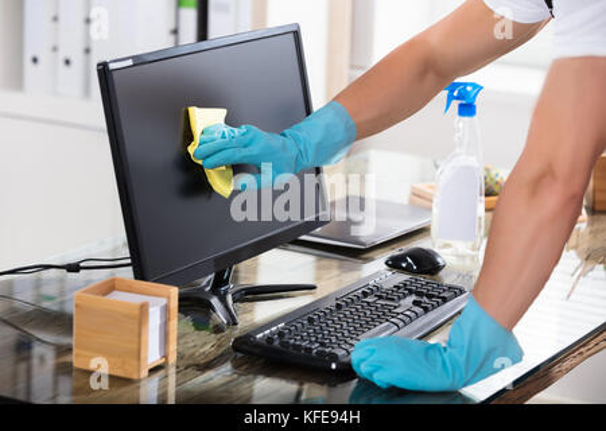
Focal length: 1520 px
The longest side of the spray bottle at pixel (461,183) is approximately 0.3 m.
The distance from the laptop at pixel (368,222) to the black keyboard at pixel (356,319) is 0.5 m.
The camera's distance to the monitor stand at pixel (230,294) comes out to 2.2 m.
